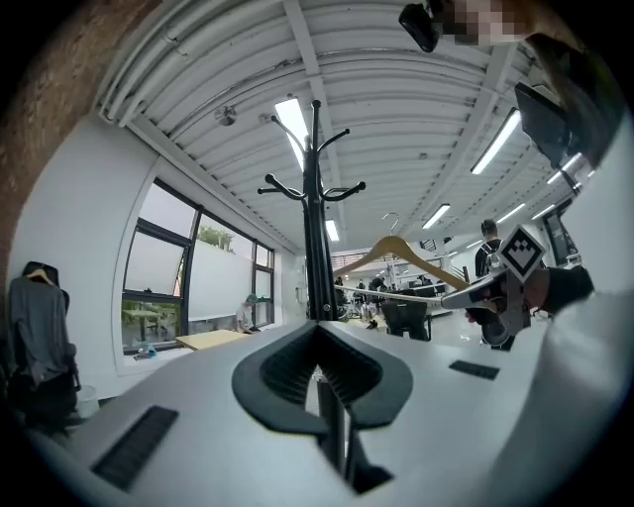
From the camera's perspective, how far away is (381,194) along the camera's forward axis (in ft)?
8.854

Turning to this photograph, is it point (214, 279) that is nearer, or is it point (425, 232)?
point (214, 279)

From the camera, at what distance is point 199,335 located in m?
1.182

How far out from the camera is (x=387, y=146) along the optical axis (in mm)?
1663

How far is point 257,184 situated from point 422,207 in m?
3.431

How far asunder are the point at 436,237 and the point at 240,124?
5038 millimetres

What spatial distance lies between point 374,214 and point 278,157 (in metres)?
2.527

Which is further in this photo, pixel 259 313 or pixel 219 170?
pixel 259 313

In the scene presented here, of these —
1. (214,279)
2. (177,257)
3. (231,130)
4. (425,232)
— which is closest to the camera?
(231,130)

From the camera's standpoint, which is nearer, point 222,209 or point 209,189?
point 209,189

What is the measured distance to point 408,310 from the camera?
1.442 meters

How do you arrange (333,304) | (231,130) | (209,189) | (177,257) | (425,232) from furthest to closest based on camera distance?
(425,232)
(209,189)
(177,257)
(231,130)
(333,304)

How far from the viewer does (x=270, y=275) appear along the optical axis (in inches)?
164.69

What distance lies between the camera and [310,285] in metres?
0.305

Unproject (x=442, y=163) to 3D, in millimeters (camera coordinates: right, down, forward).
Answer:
(2060, -1444, 1818)

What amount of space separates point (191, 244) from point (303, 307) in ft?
10.818

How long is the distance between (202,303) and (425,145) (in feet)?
13.412

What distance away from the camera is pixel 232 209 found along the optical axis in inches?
99.91

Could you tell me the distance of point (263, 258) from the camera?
3.888 meters

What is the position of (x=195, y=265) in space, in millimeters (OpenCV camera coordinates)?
(-1874, 222, 1948)

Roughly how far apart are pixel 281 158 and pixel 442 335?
4.118 meters

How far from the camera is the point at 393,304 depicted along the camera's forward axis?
1527 millimetres

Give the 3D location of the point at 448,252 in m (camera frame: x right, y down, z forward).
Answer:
(3.816, 0.013, 3.531)
